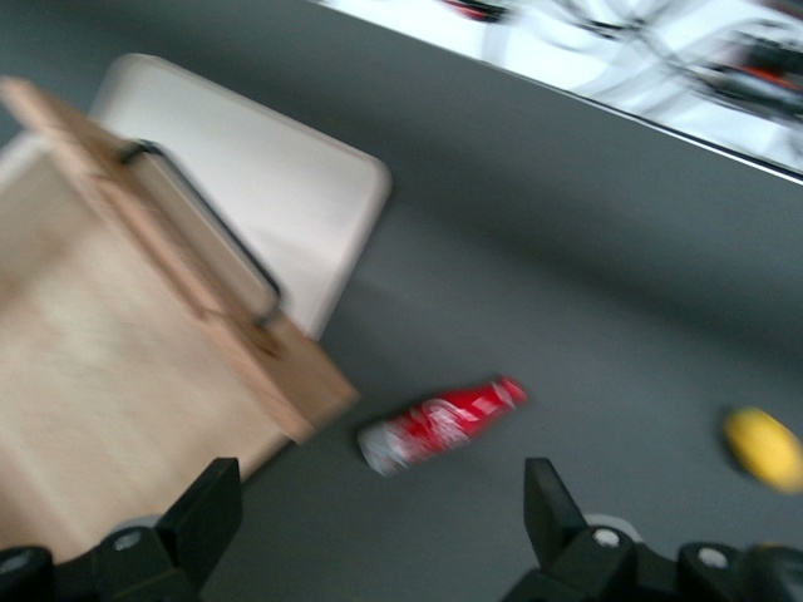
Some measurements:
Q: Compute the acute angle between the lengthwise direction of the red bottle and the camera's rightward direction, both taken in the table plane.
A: Roughly 28°
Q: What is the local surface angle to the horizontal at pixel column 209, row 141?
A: Roughly 0°
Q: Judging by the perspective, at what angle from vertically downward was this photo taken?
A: Roughly 5°
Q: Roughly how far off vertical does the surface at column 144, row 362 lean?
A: Roughly 84°
